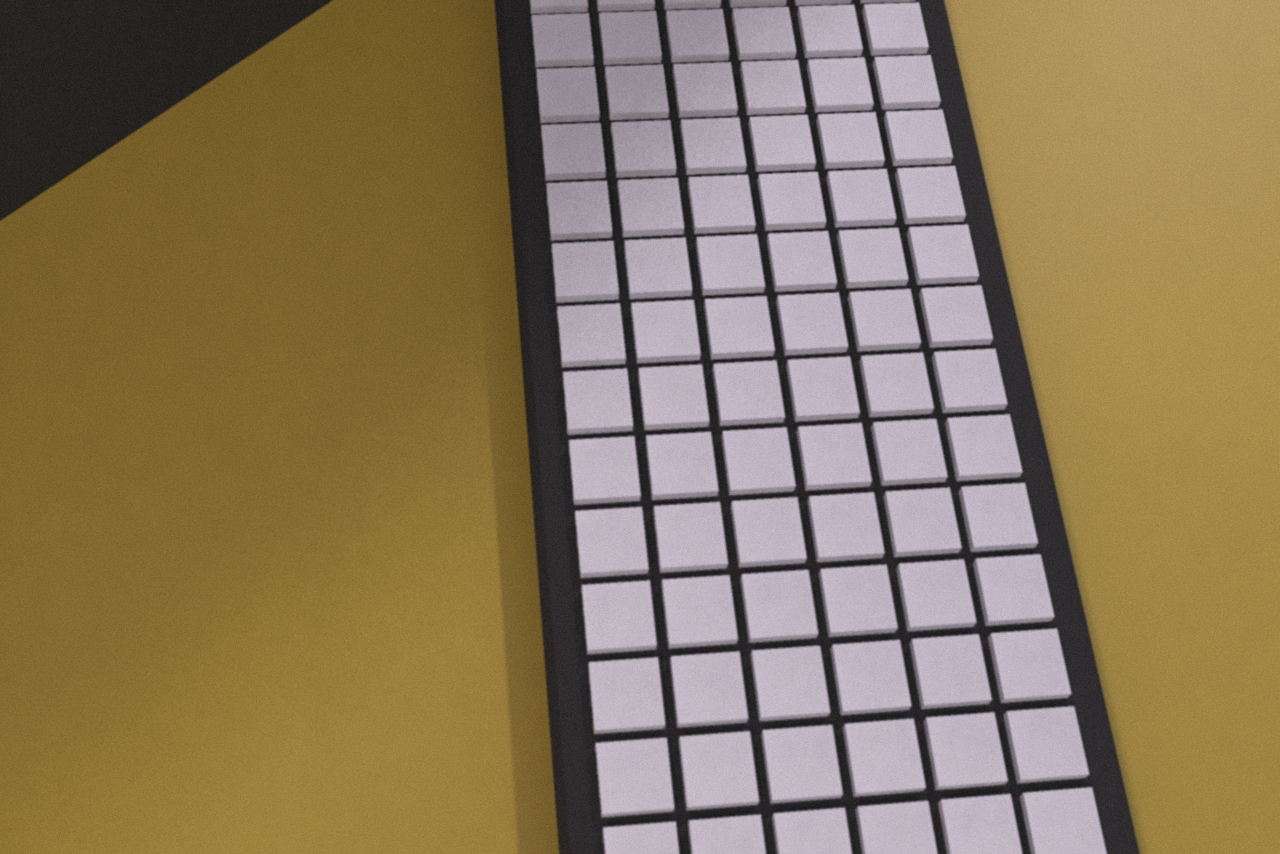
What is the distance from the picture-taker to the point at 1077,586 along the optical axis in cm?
40.5

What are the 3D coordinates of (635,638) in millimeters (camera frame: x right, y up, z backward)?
(-1, -49, -387)

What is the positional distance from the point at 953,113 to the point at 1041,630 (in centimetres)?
15.3

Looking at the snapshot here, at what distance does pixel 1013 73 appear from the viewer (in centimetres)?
49.2

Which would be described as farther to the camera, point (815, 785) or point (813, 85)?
point (813, 85)

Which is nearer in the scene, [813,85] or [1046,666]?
[1046,666]

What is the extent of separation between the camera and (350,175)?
0.460m

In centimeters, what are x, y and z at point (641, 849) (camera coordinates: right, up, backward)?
(0.0, -9.2, -36.5)

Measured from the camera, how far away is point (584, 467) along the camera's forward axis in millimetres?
406

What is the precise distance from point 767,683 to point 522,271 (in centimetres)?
12.6

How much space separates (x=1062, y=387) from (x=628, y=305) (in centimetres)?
11.8

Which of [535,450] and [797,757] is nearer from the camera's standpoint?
[797,757]

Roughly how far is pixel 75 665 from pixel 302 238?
12.8 cm

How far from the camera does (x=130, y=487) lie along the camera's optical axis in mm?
414

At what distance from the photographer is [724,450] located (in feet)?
1.352

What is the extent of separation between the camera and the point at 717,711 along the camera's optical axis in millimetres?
380

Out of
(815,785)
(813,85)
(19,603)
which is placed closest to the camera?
(815,785)

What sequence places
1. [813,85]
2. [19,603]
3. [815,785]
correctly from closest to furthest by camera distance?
1. [815,785]
2. [19,603]
3. [813,85]

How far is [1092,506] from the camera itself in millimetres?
429

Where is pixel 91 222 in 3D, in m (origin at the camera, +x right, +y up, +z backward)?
(-0.147, 0.055, -0.448)

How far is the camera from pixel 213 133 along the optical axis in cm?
46.3

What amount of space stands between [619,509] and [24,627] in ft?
0.471

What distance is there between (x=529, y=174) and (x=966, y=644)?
16.8 centimetres
